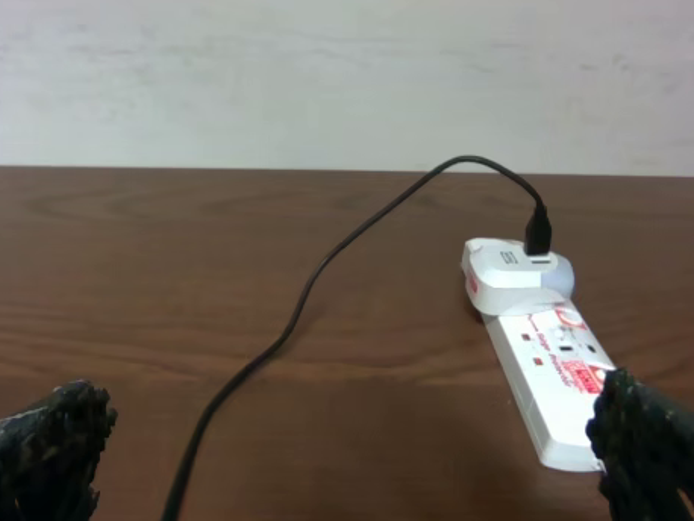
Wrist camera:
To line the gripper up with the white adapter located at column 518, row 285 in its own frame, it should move 12.0 cm to the right and 8.9 cm down.
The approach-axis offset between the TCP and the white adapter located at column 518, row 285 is 21.7 cm.
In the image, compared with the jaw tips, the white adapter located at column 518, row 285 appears higher.
